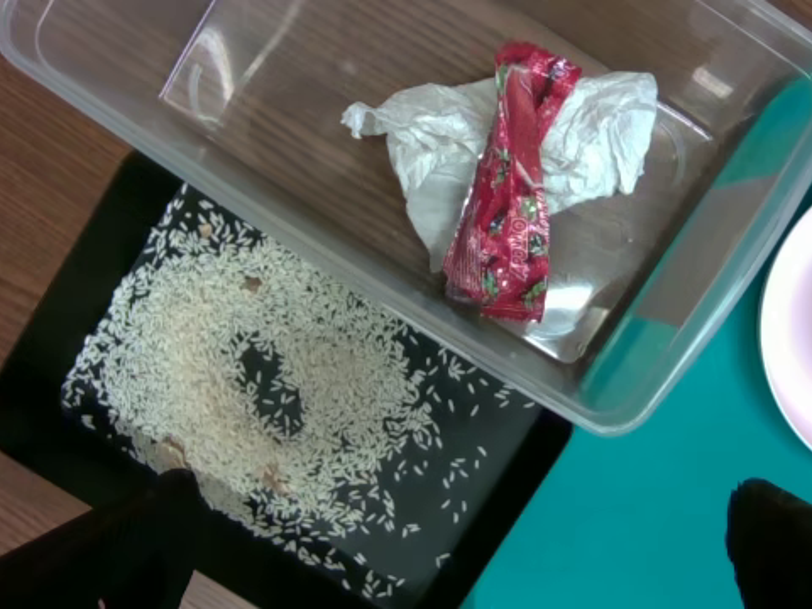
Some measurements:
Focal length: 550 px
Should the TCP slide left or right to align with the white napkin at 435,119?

Left.

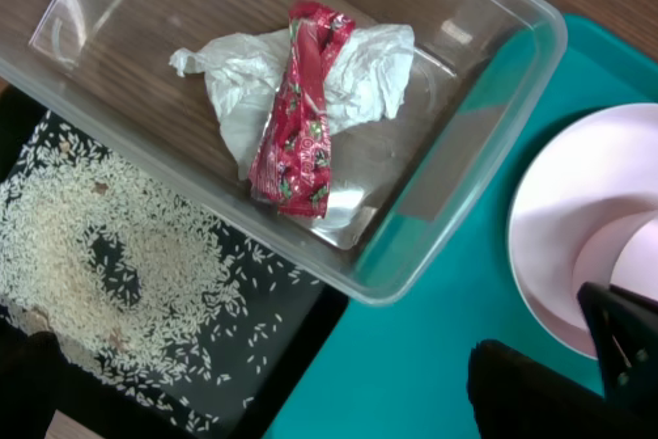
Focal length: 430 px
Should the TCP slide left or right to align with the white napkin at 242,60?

Left.

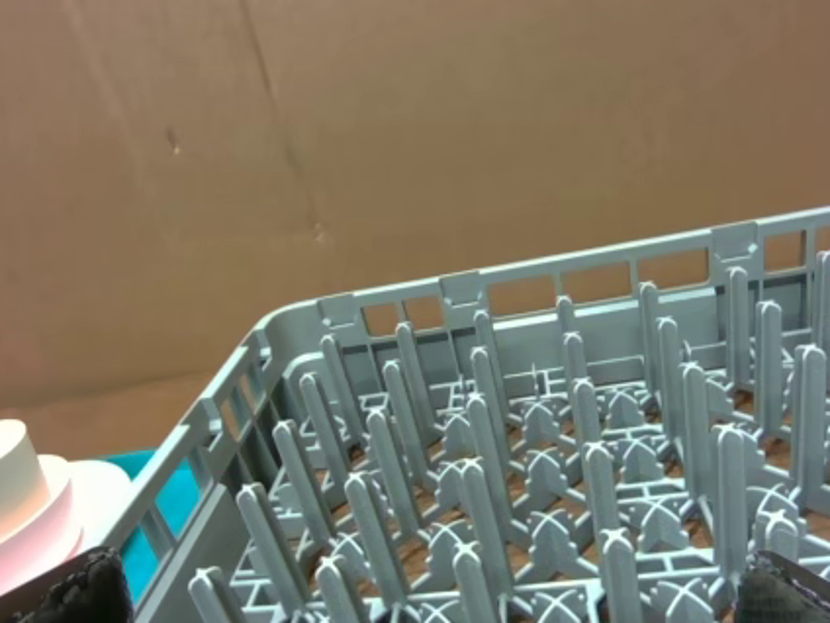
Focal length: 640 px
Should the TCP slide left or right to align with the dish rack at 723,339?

Right.

